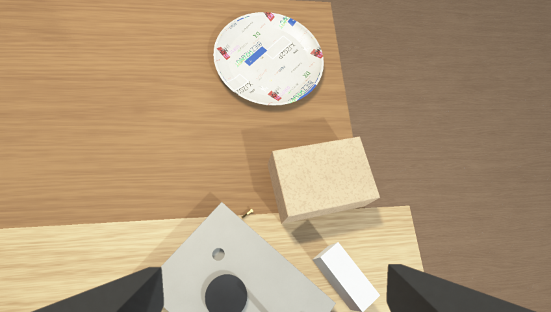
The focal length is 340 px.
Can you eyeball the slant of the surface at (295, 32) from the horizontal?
24°
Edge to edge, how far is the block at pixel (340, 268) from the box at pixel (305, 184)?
0.039m
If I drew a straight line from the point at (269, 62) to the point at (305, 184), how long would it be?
0.210m
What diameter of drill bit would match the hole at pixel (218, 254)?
0.014m
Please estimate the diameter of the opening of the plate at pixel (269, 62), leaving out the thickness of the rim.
0.157m
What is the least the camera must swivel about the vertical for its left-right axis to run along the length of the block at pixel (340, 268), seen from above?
52°
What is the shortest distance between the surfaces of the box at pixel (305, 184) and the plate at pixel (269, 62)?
0.079m
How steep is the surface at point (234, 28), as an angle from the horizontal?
29°
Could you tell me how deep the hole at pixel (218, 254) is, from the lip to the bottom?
0.008m
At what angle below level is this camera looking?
68°
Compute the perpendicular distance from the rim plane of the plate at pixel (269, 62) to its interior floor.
0.010m
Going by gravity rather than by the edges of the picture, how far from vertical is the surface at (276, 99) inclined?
62°
